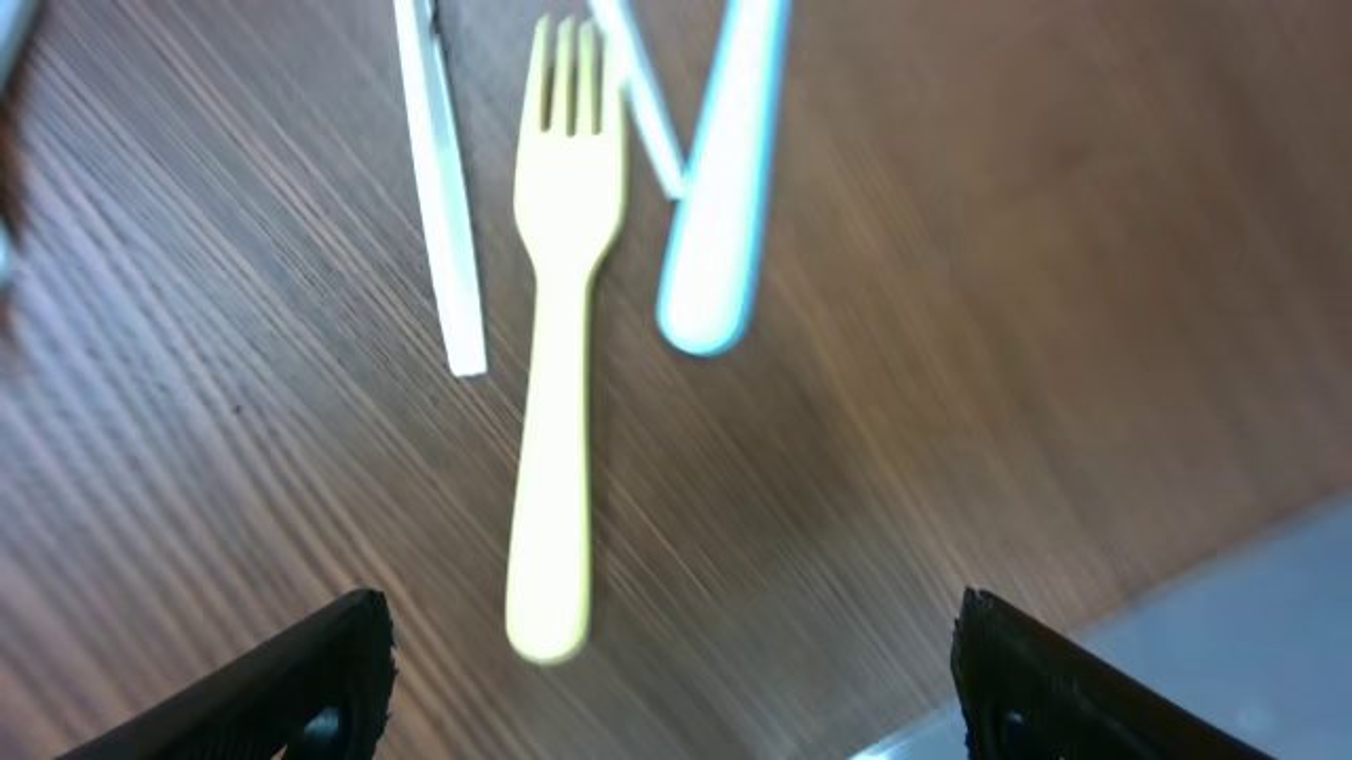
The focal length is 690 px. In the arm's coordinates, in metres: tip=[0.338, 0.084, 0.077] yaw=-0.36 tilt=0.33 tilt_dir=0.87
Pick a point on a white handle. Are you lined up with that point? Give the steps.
White handle: pixel (552, 530)
Going straight down, the gripper lands at: (635, 457)
Gap right in the image ≈ -0.021 m
Gap up in the image ≈ -0.018 m
Image right, in the arm's axes = (cos(yaw), sin(yaw)) = (cos(-0.36), sin(-0.36)) = (0.936, -0.352)
Image up, in the arm's axes = (-sin(yaw), cos(yaw)) = (0.352, 0.936)
Move = gap right × image right + gap up × image up = -0.021 × (0.936, -0.352) + (-0.018) × (0.352, 0.936) = (-0.026, -0.009) m
Target = tip + move = (0.338, 0.084) + (-0.026, -0.009) = (0.312, 0.075) m
Length of the move = √((-0.026)² + (-0.009)²) = 0.028 m
Lined up (within 0.02 m)? 0.028 ≥ 0.02, so no
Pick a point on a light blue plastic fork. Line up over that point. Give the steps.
Light blue plastic fork: pixel (706, 292)
Going straight down, the gripper lands at: (635, 457)
Gap right in the image ≈ 0.018 m
Gap up in the image ≈ 0.044 m
Image right, in the arm's axes = (cos(yaw), sin(yaw)) = (cos(-0.36), sin(-0.36)) = (0.936, -0.352)
Image up, in the arm's axes = (-sin(yaw), cos(yaw)) = (0.352, 0.936)
Move = gap right × image right + gap up × image up = 0.018 × (0.936, -0.352) + 0.044 × (0.352, 0.936) = (0.032, 0.035) m
Target = tip + move = (0.338, 0.084) + (0.032, 0.035) = (0.370, 0.119) m
Length of the move = √(0.032² + 0.035²) = 0.047 m
Already lined up (within 0.02 m)? 0.047 ≥ 0.02, so no
